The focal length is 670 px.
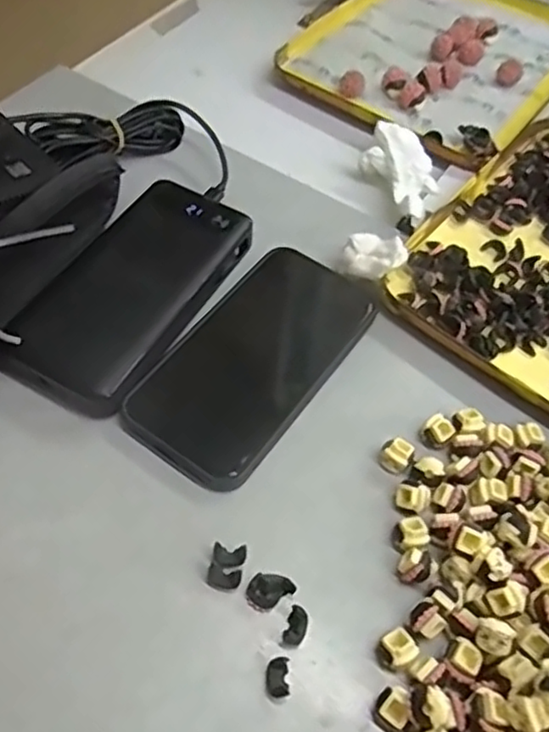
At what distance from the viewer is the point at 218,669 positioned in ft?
0.962

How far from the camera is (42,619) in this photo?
0.305 meters

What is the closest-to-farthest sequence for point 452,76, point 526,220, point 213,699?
point 213,699 → point 526,220 → point 452,76

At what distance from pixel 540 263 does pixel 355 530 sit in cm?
22.2

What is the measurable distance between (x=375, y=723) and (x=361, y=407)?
0.507 ft

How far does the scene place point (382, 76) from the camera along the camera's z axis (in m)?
0.541

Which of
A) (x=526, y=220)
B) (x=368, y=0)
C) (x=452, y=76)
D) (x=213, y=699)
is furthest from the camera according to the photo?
(x=368, y=0)

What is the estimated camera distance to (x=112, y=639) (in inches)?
11.87

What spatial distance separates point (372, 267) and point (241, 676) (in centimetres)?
23.7

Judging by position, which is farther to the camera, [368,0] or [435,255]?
[368,0]

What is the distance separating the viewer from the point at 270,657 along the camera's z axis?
0.295m

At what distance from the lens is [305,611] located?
30.7cm

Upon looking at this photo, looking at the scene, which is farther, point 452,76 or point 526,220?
point 452,76

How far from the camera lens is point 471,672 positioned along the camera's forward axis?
11.24 inches

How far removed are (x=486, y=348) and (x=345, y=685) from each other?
7.72 inches

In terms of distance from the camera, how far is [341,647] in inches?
11.90

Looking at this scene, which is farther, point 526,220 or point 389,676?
point 526,220

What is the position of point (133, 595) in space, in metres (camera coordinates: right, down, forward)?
(-0.065, 0.107, 0.312)

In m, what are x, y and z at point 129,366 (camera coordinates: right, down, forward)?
(-0.077, 0.000, 0.353)

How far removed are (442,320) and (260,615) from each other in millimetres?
197

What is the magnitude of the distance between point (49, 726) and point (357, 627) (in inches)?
5.47

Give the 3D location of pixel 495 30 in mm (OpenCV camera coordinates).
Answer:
(193, -293, 585)

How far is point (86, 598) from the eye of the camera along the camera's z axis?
311 mm
